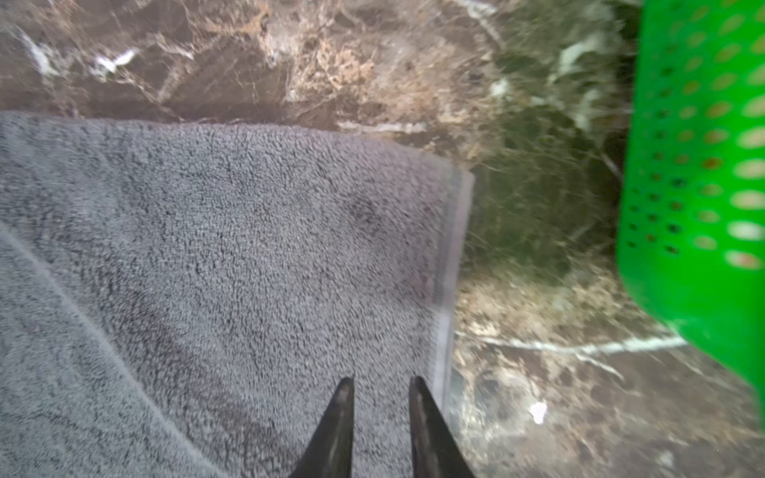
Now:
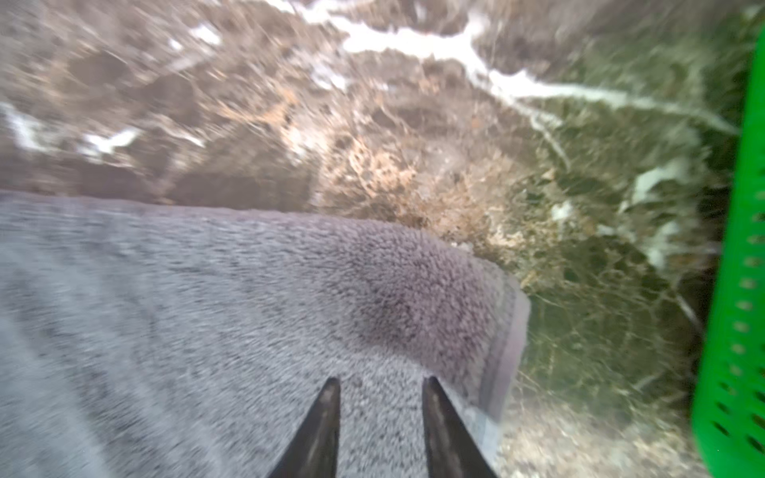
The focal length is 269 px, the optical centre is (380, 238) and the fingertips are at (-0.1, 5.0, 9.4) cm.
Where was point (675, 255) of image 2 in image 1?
[598, 117]
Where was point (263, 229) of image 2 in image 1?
[249, 137]
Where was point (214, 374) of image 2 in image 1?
[214, 269]
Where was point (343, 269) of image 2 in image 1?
[311, 167]
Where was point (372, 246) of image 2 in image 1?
[338, 143]
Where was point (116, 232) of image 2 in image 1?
[133, 144]
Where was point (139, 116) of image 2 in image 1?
[138, 37]
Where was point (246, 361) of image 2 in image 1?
[239, 256]
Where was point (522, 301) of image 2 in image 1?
[467, 178]
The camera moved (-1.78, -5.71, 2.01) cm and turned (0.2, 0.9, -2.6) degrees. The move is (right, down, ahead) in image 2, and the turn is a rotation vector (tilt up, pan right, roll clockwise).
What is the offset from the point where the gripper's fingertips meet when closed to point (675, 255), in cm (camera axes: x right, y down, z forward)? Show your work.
Match in image 1: (598, 117)
Lens distortion: small, but non-square pixels can throw off triangulation
Estimated depth ≈ 11.4 cm
Right of the camera ≈ 12.6 cm
Down from the camera ≈ 0.6 cm
Offset = (right, down, depth) - fingertips = (12.6, 0.6, 11.4) - (-0.1, 5.0, 9.4) = (12.7, -4.4, 2.0) cm
Between the fingers? no
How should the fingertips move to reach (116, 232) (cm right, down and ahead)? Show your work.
Match in image 1: (133, 144)
Lens distortion: small
With the camera's turn undone = (133, 144) rotated by (-0.2, -0.9, 2.6) degrees = (130, 132)
Disparity in y = 132 - 232 = -100 px
Pixels from centre = 132 - 238 = -106 px
Depth = (focal length · move down - pixels from centre · move ahead) / disparity = (269 · (-5.71) - (-106) · 2.01) / (-100) = (-1535.99 - (-213.06)) / (-100) = -1322.93 / (-100) = 13.2 cm
Right of the camera = (x - centre x) · depth / focal length = (116 - 380) · 13.2 / 269 = -13.0 cm
Down from the camera = (y - centre y) · depth / focal length = (232 - 238) · 13.2 / 269 = -0.3 cm
Offset = (right, down, depth) - fingertips = (-13.0, -0.3, 13.2) - (-0.1, 5.0, 9.4) = (-12.9, -5.3, 3.8) cm
Between the fingers? no
